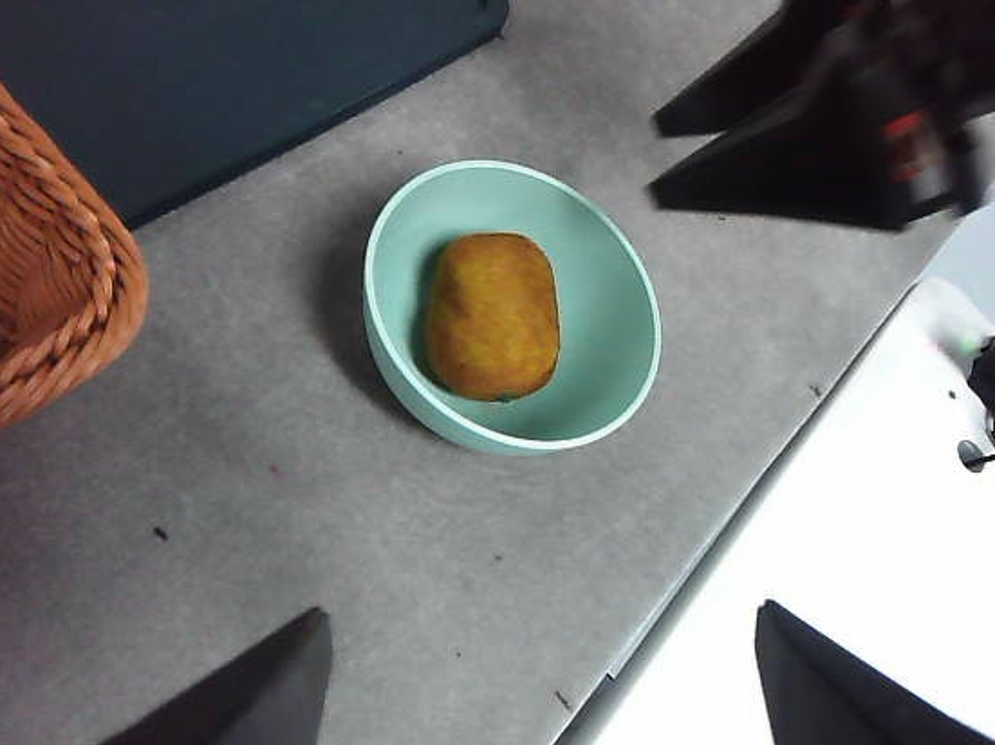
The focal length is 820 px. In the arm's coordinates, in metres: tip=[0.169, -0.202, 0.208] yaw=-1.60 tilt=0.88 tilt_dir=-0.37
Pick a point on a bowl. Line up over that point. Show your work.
Bowl: at (614, 341)
Spot straight below the gripper: (347, 743)
Offset right in the image ≈ 0.089 m
Offset up in the image ≈ 0.157 m
Image right, in the arm's axes = (cos(yaw), sin(yaw)) = (cos(-1.60), sin(-1.60)) = (-0.029, -1.000)
Image up, in the arm's axes = (-sin(yaw), cos(yaw)) = (1.000, -0.029)
Move = offset right × image right + offset up × image up = 0.089 × (-0.029, -1.000) + 0.157 × (1.000, -0.029) = (0.154, -0.094) m
Target = tip + move = (0.169, -0.202) + (0.154, -0.094) = (0.323, -0.296) m
Distance to move = √(0.154² + (-0.094)²) = 0.180 m
Already lined up (within 0.02 m)? 0.180 ≥ 0.02, so no
